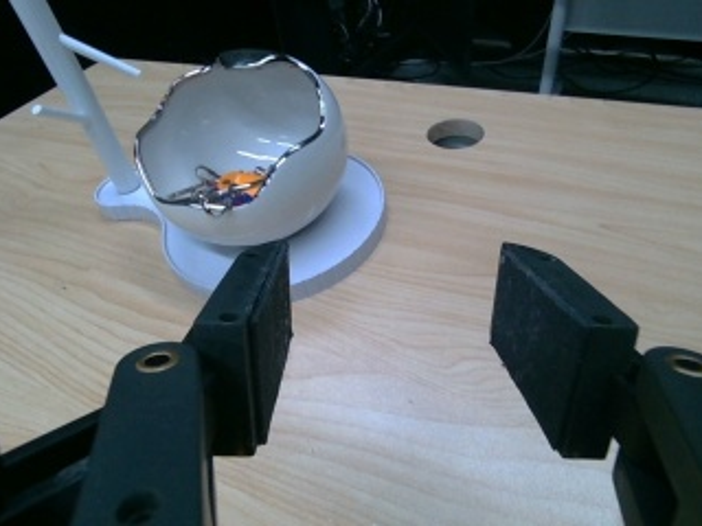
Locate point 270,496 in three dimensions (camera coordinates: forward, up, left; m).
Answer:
(0.227, -0.112, 0.038)

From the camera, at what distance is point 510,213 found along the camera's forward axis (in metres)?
0.338

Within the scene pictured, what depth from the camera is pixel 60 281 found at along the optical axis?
0.359 meters

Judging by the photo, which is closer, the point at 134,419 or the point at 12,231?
the point at 134,419

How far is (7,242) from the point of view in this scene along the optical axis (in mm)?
405

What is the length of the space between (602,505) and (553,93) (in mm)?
1644

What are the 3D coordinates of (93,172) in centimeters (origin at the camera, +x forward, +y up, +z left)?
(46.5, 8.9, 25.1)

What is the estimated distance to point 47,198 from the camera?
443mm

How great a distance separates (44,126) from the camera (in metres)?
0.555

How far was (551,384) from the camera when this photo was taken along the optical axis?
0.081m

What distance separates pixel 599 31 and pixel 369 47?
82.2 centimetres

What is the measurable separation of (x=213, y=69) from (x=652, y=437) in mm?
334

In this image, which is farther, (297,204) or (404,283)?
(404,283)

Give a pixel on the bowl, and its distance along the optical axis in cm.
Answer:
[242,165], 35.8 cm

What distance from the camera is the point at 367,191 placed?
0.357m

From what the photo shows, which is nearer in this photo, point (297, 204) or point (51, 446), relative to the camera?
point (51, 446)

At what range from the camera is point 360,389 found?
26.0 centimetres
